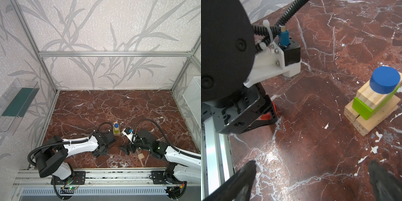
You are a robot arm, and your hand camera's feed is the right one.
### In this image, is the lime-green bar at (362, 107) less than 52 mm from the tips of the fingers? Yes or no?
No.

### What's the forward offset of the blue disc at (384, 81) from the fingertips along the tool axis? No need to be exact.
Approximately 7 cm.

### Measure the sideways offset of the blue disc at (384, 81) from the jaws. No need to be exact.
9 cm to the right.

